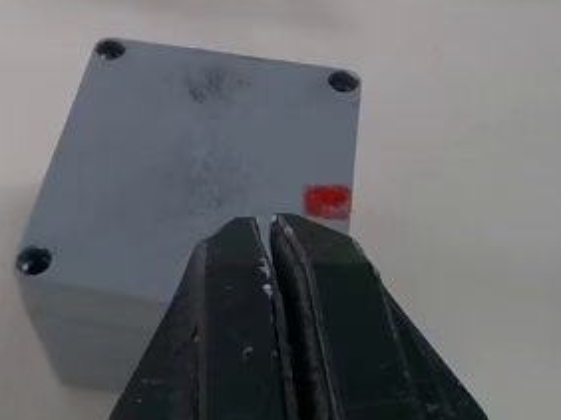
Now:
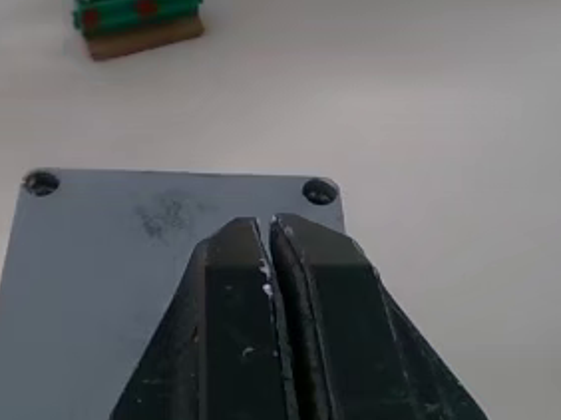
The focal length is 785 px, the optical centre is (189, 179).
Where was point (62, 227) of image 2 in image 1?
[124, 86]
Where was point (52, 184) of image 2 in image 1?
[119, 51]
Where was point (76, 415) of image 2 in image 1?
[113, 224]
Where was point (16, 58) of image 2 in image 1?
out of view
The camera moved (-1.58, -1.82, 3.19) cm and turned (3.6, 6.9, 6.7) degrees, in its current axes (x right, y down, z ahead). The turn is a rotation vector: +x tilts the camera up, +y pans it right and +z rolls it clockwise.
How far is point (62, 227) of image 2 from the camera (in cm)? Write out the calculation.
Same point in image 1: (124, 86)
Lens distortion: small
With the camera's turn undone = (124, 86) rotated by (-3.6, -6.9, -6.7) degrees = (20, 148)
Disparity in y = 148 - 227 = -79 px
Pixels from centre = 148 - 179 = -31 px
Depth = (focal length * move down - pixels from centre * move ahead) / disparity = (785 * (-1.82) - (-31) * 3.19) / (-79) = (-1428.7 - (-98.89)) / (-79) = -1329.81 / (-79) = 16.8 cm
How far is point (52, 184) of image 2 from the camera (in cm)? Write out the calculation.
Same point in image 1: (119, 51)
Lens distortion: small
With the camera's turn undone = (119, 51) rotated by (-3.6, -6.9, -6.7) degrees = (11, 114)
Disparity in y = 114 - 184 = -70 px
Pixels from centre = 114 - 179 = -65 px
Depth = (focal length * move down - pixels from centre * move ahead) / disparity = (785 * (-1.82) - (-65) * 3.19) / (-70) = (-1428.7 - (-207.35)) / (-70) = -1221.35 / (-70) = 17.4 cm
